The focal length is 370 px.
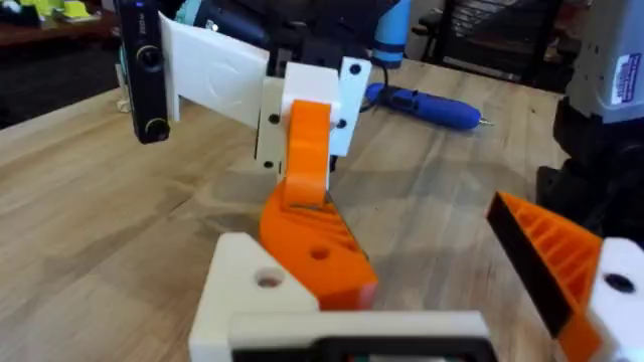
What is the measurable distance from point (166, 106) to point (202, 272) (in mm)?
156

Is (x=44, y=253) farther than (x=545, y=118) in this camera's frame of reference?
No

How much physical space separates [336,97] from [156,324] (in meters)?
0.241

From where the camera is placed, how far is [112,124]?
0.556 m

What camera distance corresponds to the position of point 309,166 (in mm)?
171

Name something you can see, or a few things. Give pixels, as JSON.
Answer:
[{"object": "holder", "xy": [257, 287]}]

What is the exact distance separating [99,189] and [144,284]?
164mm

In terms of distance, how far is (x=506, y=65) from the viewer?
1.642 meters

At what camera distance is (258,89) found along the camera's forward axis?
0.884 ft

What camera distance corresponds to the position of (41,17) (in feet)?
4.221

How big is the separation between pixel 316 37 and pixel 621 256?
0.636 feet

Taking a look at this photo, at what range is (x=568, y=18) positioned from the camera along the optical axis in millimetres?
1645

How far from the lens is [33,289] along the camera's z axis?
31.9 cm

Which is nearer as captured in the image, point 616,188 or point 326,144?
point 326,144

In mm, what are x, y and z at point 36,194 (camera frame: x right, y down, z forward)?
(-322, 11, 416)

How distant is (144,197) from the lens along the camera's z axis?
16.82 inches

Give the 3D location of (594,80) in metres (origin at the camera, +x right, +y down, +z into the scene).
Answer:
(0.256, -0.096, 0.340)

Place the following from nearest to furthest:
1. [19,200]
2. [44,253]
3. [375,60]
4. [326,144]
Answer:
[326,144] < [44,253] < [19,200] < [375,60]
